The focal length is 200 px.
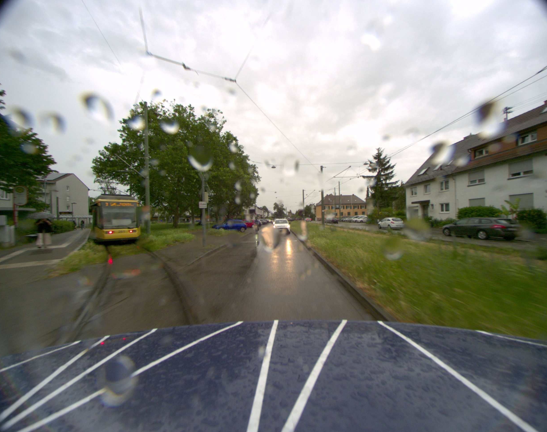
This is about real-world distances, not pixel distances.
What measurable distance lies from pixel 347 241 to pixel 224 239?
9415 millimetres

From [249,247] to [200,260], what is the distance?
398 cm

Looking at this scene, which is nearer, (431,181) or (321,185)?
(321,185)

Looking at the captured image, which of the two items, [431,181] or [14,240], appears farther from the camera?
[431,181]

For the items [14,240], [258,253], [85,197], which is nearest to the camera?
[258,253]

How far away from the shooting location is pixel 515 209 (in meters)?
16.2

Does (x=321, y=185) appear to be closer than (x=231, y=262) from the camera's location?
No

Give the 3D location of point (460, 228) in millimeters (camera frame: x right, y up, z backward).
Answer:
(13682, -925, -14586)

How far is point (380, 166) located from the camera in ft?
131

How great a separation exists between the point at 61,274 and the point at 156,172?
1597cm

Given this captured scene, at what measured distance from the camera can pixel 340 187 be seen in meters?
58.8

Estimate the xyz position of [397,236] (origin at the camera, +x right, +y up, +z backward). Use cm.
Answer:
(932, -157, -1508)

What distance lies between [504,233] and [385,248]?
1072 cm

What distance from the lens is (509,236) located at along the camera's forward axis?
11.8 m

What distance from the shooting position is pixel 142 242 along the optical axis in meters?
14.1

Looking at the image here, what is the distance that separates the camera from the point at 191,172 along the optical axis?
20863 mm

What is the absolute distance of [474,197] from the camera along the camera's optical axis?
21475 mm

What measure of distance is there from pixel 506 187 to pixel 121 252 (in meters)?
30.7

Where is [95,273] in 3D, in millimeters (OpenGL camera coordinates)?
(-5649, -1839, -6468)

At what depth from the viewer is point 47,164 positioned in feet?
38.7

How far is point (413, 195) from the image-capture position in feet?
104

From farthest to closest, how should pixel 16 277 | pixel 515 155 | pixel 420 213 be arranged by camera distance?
pixel 420 213
pixel 515 155
pixel 16 277

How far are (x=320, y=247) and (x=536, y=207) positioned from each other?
2071 cm
